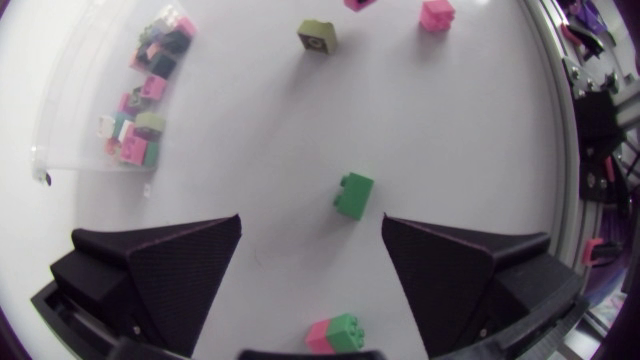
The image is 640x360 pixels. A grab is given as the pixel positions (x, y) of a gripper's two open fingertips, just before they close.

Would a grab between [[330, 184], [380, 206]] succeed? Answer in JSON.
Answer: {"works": true}

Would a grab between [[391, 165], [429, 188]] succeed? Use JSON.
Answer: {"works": false, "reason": "misses"}

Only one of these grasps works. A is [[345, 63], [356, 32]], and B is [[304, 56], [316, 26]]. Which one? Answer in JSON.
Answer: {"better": "B", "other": "misses"}

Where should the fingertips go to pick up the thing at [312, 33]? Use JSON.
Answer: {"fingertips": [[287, 59], [351, 27]]}

